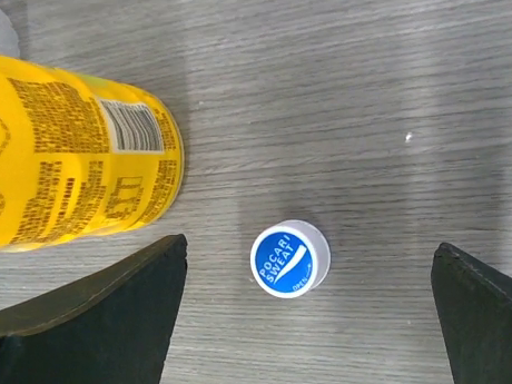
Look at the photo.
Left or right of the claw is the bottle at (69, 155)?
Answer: left
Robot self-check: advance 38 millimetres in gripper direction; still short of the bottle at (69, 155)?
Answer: no
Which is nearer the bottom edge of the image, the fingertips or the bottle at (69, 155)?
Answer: the fingertips
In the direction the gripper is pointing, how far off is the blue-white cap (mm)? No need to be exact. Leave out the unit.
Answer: 10
